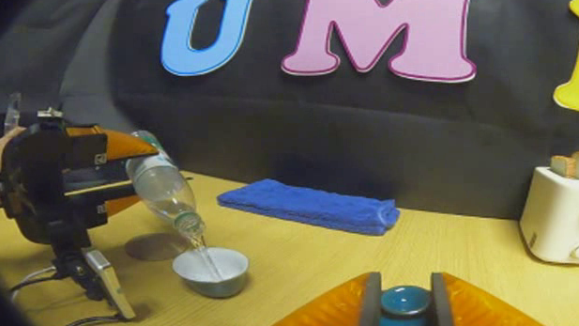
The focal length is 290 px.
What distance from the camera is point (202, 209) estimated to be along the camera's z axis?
1.832 feet

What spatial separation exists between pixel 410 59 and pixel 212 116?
20.26 inches

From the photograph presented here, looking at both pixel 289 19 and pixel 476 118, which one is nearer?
pixel 476 118

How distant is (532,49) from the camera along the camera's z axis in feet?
1.059

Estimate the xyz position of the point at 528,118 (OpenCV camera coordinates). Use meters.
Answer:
(0.408, -0.103, 0.364)

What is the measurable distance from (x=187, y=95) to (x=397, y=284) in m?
0.762

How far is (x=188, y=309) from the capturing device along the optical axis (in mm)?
242

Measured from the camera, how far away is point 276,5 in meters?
0.546

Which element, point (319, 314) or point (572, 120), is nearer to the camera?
point (319, 314)

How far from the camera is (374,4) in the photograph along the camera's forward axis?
0.443m

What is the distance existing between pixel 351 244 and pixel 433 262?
125mm

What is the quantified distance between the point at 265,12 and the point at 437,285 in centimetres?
66.3

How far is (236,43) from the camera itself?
628mm

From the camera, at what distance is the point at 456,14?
37.6 centimetres

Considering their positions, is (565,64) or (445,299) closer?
(445,299)

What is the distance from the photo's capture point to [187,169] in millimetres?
871

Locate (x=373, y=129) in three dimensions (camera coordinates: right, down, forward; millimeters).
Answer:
(157, -74, 525)

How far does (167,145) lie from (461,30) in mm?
843

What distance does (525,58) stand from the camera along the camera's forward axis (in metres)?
0.336

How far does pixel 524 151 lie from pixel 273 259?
0.478 metres

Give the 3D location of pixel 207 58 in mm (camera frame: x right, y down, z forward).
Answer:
(-255, -309, 687)

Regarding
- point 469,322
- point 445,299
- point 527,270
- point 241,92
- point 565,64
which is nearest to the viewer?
point 469,322

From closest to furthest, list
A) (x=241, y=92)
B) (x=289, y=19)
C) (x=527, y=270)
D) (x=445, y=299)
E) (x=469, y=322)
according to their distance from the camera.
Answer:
(x=469, y=322)
(x=445, y=299)
(x=527, y=270)
(x=289, y=19)
(x=241, y=92)
